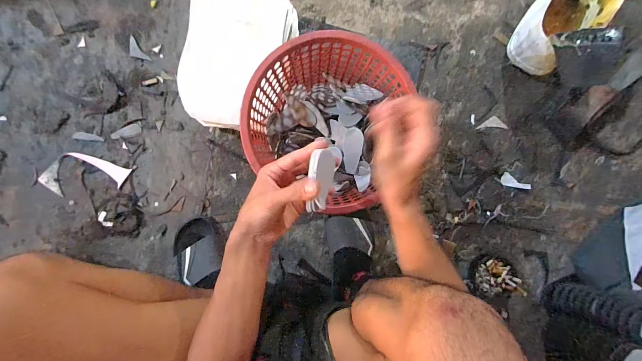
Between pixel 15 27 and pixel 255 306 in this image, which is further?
pixel 15 27

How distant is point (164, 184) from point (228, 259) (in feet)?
1.424

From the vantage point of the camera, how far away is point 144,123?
2.315 feet

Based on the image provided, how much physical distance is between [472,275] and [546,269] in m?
0.189

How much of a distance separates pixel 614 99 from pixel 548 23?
9.08 inches

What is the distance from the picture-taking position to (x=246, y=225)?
341mm

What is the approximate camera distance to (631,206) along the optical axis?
26.45 inches

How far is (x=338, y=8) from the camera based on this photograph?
0.670 meters

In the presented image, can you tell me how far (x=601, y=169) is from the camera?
668mm

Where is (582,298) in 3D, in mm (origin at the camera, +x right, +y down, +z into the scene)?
(571, 257, 617)

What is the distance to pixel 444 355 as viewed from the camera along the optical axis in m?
0.192

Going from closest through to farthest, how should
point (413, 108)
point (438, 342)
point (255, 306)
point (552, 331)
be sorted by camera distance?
point (438, 342)
point (413, 108)
point (255, 306)
point (552, 331)

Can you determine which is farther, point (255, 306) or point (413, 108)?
point (255, 306)

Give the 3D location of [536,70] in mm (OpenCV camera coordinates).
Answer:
(475, -242, 625)

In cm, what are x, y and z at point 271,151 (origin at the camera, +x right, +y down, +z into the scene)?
(-9.0, -5.3, 50.9)

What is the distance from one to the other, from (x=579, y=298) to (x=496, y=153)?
0.361 metres

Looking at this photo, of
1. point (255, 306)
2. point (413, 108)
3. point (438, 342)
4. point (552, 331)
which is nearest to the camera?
point (438, 342)

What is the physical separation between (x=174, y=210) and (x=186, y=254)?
4.64 inches

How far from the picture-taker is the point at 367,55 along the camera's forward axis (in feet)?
1.425

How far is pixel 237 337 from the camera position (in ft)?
1.193

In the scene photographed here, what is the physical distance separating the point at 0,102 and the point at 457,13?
43.90 inches

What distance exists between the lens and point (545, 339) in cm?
65.8

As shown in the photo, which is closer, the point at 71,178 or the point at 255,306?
the point at 255,306
